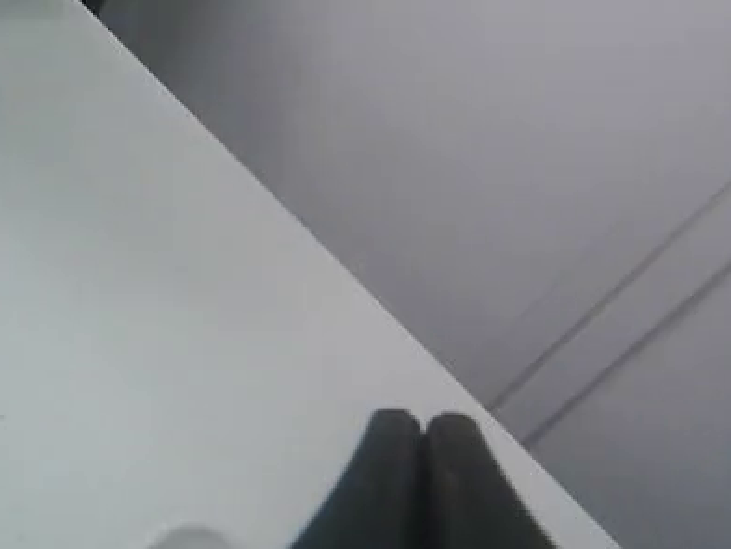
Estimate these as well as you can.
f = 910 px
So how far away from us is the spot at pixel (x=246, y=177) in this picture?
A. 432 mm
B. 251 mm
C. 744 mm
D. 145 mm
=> C.
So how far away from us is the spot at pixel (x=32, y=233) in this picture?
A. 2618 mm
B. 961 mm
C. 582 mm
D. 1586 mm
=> C.
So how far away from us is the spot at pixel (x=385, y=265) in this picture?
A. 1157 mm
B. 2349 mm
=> A.
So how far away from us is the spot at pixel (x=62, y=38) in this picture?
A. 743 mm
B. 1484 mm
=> A.
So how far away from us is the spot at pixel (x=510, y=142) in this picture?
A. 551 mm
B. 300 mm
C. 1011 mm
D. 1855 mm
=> C.
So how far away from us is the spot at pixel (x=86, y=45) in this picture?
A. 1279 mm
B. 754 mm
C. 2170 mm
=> B.
